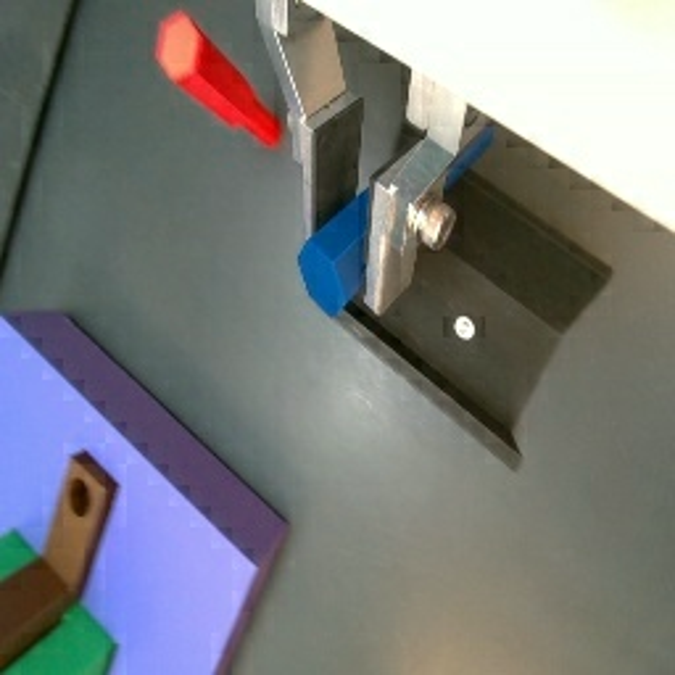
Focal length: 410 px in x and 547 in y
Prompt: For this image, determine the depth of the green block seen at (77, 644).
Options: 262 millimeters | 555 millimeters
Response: 262 millimeters

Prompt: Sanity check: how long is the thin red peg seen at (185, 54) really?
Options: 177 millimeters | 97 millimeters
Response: 97 millimeters

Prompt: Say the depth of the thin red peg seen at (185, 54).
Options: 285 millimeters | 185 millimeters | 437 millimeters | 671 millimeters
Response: 185 millimeters

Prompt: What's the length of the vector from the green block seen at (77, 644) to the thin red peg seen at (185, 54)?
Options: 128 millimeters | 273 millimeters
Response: 273 millimeters

